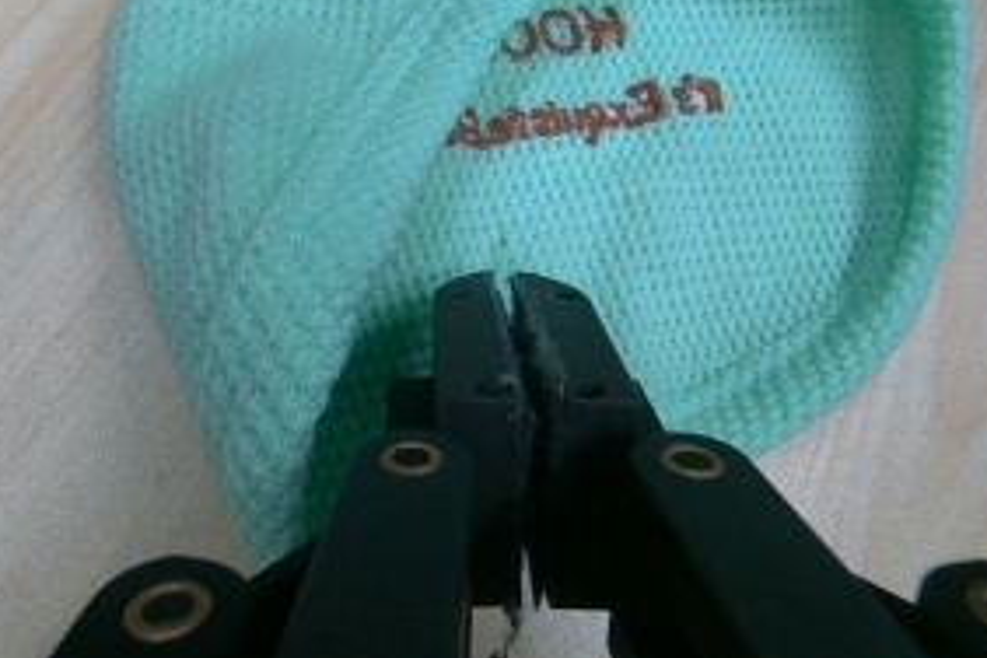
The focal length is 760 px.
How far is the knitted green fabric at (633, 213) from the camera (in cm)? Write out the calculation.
Real size ≈ 12.5 cm
Opposite edges: (127, 213), (953, 213)
Size in the image = 953 − 127 = 826 px
Distance from the camera = focal length × real size ÷ size in the image = 760 × 12.5 ÷ 826 = 11.5 cm
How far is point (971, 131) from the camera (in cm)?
14.3
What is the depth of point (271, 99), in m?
0.101
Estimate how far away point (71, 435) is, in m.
0.103
